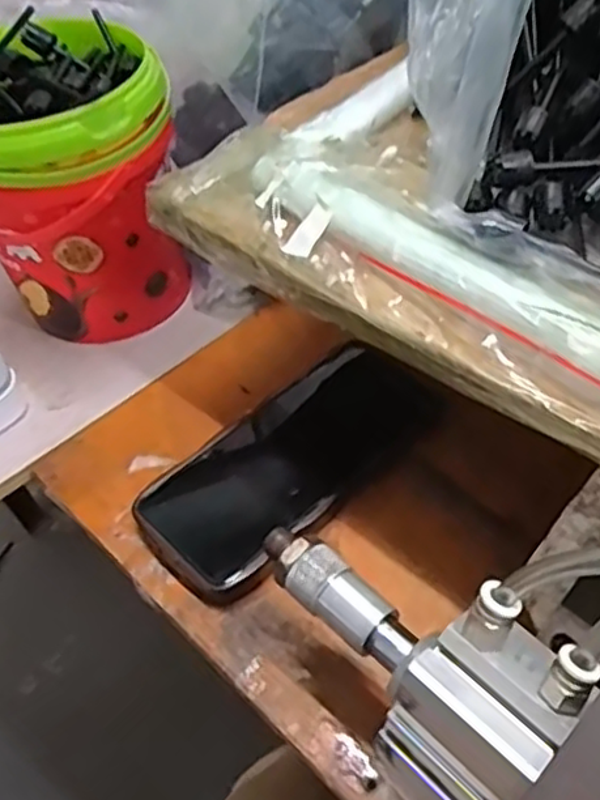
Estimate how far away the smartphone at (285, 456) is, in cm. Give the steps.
Opposite edges: (170, 572), (396, 365)
Actual span parallel to the image plane ≈ 16.4 cm
Span in pixels = √((396 − 170)² + (572 − 365)²) = 306 px
Focal length ≈ 780 px
Depth = focal length × actual span ÷ span in pixels = 780 × 16.4 ÷ 306 = 41.8 cm
